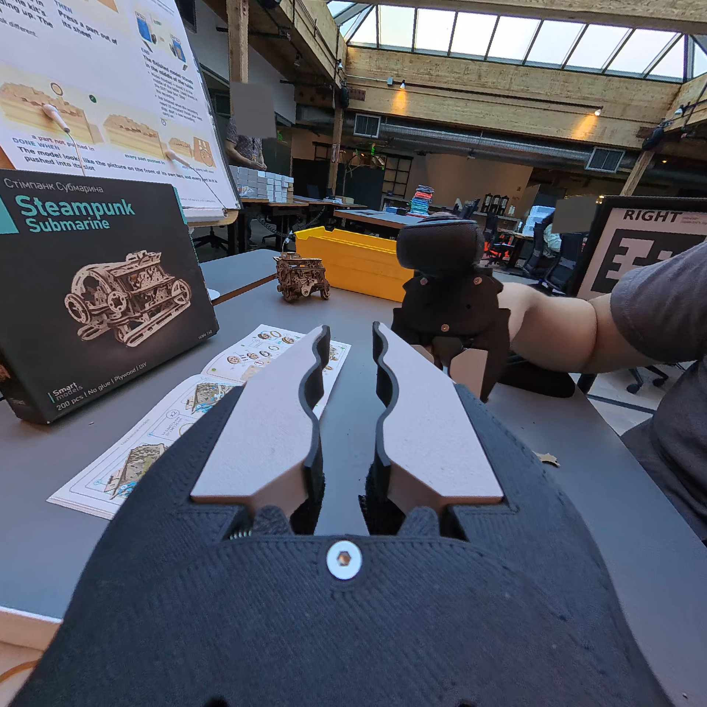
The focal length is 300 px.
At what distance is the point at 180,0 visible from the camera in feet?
13.405

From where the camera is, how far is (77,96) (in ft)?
0.947

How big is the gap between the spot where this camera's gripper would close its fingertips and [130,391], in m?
0.250

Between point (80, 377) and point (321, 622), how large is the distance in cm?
29.4

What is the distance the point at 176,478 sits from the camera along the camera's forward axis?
0.221 feet

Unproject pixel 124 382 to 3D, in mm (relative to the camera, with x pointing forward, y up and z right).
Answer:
(275, -27, -212)

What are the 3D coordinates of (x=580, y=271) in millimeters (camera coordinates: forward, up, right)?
(776, 213, 594)

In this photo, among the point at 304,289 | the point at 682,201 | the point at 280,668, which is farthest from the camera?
the point at 682,201

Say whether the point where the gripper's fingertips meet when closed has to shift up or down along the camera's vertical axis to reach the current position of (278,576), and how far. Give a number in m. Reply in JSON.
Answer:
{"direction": "down", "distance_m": 0.051}

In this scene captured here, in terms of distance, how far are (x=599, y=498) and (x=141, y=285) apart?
463 mm

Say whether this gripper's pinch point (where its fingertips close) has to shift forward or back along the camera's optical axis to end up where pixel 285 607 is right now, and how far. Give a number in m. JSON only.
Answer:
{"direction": "back", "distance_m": 0.108}

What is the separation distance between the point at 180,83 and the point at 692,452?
0.731 m

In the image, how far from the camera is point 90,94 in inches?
11.77

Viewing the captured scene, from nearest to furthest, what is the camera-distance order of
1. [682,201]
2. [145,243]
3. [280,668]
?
[280,668]
[145,243]
[682,201]

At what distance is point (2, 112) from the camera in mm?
238

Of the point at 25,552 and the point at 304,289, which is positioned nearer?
the point at 25,552

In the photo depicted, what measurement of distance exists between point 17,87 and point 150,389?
10.76 inches

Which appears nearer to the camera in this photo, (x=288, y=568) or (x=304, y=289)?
(x=288, y=568)

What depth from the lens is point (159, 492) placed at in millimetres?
65

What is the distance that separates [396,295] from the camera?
65.9 centimetres

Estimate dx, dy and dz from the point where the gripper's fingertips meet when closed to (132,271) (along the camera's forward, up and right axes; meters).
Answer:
(0.125, 0.063, -0.206)

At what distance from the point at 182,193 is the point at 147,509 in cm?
45.3

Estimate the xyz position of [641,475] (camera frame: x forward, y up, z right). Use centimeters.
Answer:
(29.6, -12.1, 28.7)

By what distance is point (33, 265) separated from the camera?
0.211 meters

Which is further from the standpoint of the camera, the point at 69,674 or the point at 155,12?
the point at 155,12

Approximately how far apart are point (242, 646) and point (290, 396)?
0.186ft

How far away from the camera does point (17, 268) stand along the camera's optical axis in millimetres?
204
